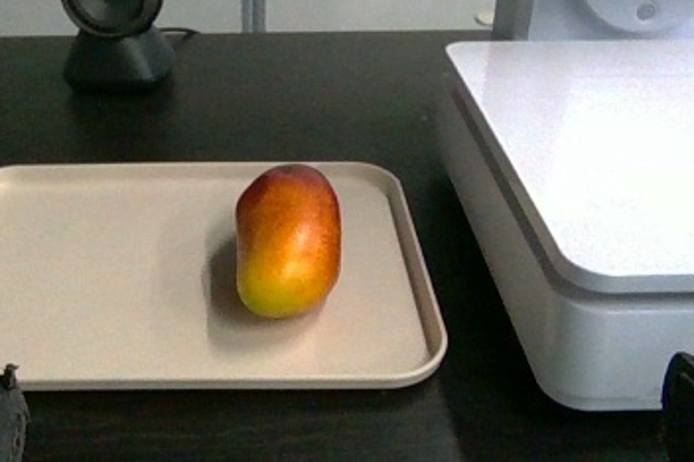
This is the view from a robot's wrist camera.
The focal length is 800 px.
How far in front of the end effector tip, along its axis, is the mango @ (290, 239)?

Approximately 27.8 centimeters

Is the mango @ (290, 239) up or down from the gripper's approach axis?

Down

